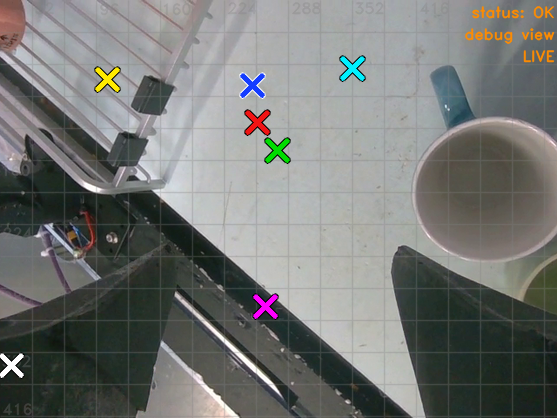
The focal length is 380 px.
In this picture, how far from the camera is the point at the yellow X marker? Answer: 44.3 centimeters
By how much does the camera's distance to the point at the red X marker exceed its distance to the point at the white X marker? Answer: 31.1 centimeters
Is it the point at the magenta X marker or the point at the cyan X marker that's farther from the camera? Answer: the point at the magenta X marker
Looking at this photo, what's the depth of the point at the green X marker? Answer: 36.7 centimeters
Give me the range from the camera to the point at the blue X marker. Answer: 36.7 centimeters
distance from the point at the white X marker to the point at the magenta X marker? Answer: 36.9 centimeters
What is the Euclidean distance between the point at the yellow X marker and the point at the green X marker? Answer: 23.3 centimeters
